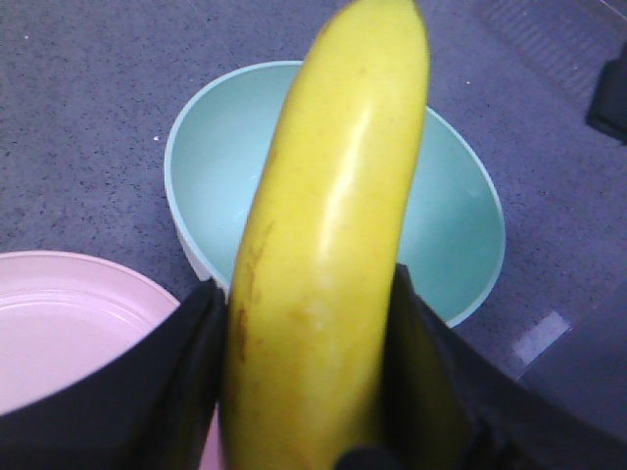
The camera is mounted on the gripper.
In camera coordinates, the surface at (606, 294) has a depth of 0.405 meters.
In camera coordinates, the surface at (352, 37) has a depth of 0.114 meters.
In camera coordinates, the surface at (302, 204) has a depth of 0.102 meters.
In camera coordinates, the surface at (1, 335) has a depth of 0.258 meters.
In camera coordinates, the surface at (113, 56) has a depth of 0.411 meters.
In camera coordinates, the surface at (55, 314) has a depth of 0.270 meters.
